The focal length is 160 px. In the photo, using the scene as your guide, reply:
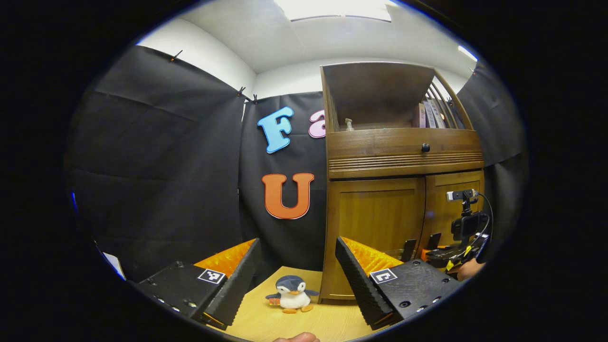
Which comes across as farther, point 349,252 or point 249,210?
point 249,210

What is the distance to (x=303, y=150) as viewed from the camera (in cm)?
83.0

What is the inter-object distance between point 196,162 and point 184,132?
188 millimetres

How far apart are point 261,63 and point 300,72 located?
0.615 meters

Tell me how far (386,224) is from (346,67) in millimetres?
679

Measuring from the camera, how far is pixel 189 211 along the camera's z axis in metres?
0.546

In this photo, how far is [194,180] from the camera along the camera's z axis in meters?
0.595

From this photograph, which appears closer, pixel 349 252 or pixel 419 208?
pixel 349 252

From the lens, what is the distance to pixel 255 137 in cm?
90.9

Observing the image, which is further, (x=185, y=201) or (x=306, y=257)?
(x=306, y=257)

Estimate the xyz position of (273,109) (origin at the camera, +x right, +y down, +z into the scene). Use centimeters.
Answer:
(-20.7, -51.0, 97.4)

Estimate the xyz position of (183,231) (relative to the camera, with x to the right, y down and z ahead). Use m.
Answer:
(-0.556, 0.307, 0.494)

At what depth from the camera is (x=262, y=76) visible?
1.516 meters

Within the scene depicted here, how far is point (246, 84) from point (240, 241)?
176.6 cm

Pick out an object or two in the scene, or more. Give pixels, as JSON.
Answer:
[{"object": "toy penguin", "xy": [290, 294]}]

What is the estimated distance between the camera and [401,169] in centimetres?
30.1

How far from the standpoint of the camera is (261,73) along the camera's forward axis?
1.534 meters

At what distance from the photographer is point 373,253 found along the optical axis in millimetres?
98
